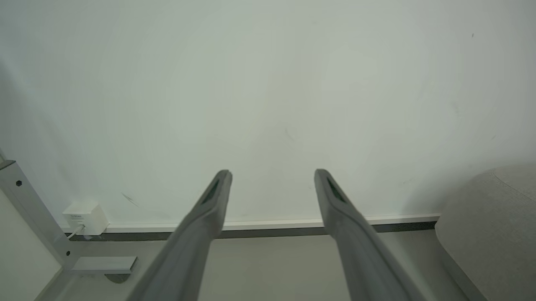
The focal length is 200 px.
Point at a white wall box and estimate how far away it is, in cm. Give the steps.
Location: (83, 218)
Endpoints: (76, 201), (95, 235)
Apparent span = √((95 − 76)² + (235 − 201)²) = 39 px
Actual span ≈ 11.4 cm
Depth = focal length × actual span / apparent span = 200 × 11.4 / 39 = 58.5 cm
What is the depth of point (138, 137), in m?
0.50
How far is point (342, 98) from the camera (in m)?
0.48
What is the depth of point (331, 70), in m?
0.45
